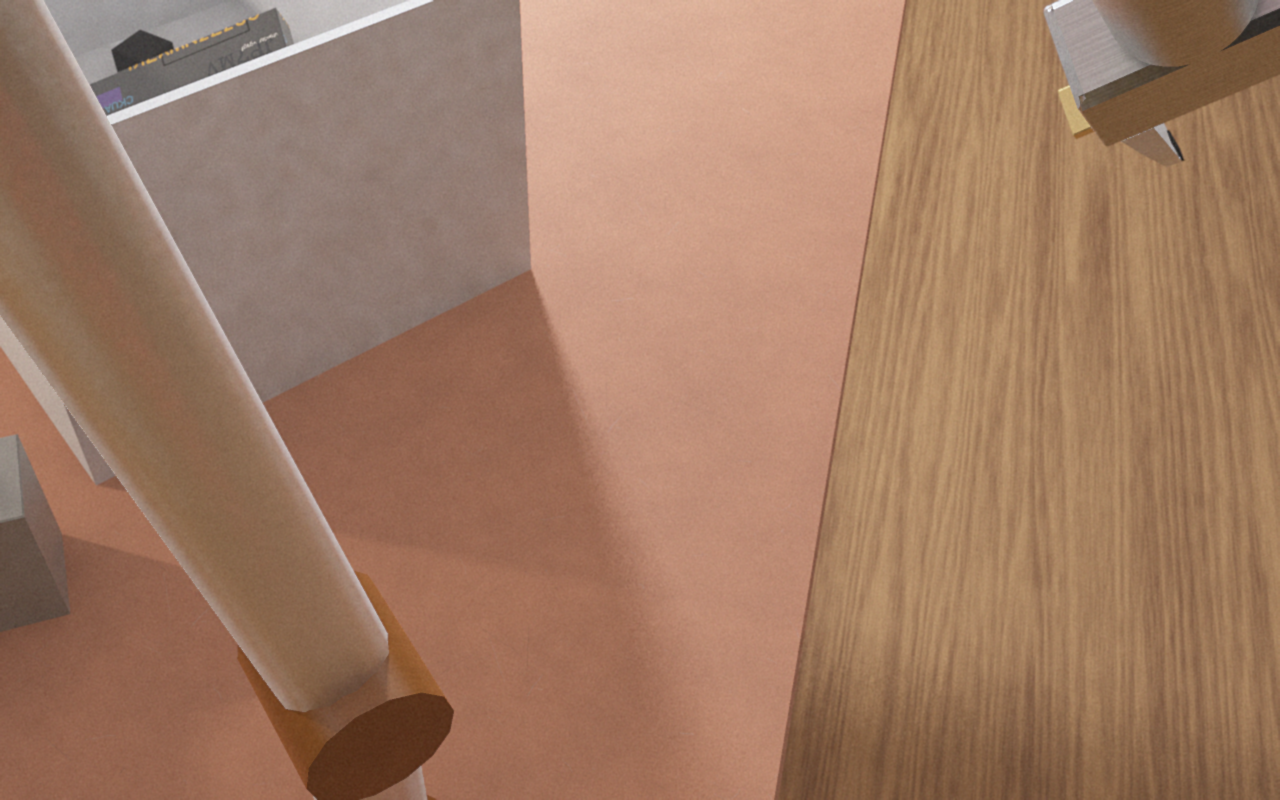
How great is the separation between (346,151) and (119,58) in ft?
1.170

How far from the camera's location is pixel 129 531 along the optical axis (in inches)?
31.25

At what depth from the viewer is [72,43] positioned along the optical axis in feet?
3.536

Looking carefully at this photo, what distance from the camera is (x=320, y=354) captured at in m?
0.867

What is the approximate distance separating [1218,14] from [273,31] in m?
0.574

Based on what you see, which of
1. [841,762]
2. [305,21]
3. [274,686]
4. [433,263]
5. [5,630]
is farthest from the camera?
[841,762]

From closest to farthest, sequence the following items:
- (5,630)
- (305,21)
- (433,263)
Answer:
(5,630) < (433,263) < (305,21)

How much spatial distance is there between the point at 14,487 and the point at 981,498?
4.166 feet

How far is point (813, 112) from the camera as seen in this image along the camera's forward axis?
1066mm

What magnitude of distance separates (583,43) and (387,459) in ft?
1.423

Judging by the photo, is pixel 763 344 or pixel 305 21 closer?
pixel 763 344

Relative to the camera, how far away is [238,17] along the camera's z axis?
44.32 inches

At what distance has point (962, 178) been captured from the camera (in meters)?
2.163

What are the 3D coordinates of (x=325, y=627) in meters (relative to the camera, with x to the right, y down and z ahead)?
(-0.100, 0.072, 0.459)

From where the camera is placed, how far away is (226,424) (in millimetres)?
379

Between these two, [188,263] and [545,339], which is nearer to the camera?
[188,263]

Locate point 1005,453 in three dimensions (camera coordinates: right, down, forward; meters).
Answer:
(0.454, 0.067, 1.800)

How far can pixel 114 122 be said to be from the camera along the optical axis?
0.682 m

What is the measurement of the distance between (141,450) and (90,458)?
46.5 centimetres

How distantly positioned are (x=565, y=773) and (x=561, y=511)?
0.161 meters

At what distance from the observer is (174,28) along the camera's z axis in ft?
3.654

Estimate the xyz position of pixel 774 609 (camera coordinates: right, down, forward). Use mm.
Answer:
(71, 111, 769)

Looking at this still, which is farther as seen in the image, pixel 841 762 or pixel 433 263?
pixel 841 762
